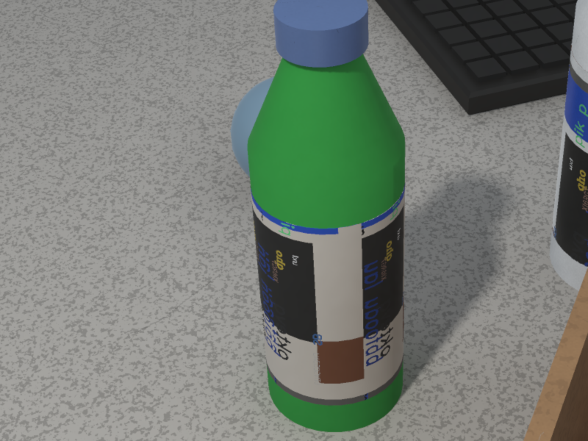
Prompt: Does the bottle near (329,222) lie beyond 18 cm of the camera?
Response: yes

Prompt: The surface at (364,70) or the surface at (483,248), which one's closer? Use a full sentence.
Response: For the surface at (483,248) versus the surface at (364,70), closer to the camera is the surface at (364,70).

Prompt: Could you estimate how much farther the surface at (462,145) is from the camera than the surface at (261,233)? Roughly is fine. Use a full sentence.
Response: The depth of the surface at (462,145) exceeds that of the surface at (261,233) by 19 cm.

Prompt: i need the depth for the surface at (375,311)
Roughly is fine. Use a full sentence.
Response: From the look of it, the surface at (375,311) is 42 cm from the camera.

